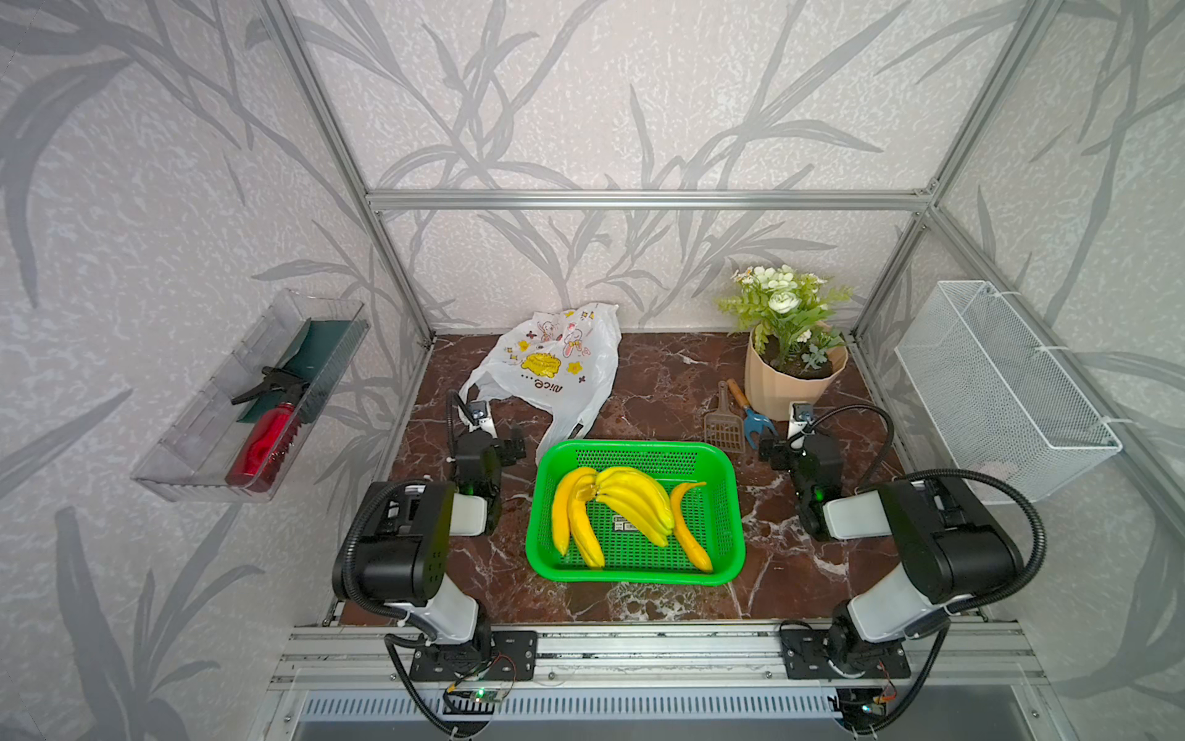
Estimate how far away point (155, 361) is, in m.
0.557
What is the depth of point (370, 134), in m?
0.872
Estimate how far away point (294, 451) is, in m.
0.631
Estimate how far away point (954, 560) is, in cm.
46.0
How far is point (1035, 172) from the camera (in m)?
0.750
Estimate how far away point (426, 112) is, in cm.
84.3
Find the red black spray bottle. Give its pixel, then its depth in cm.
(258, 461), 57.0 cm
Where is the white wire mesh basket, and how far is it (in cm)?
(1022, 438), 62.6 cm
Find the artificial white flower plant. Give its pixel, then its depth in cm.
(785, 309), 86.0 cm
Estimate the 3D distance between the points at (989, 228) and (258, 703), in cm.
147.8
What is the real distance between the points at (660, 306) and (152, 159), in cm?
94.5
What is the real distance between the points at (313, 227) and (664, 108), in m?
0.684
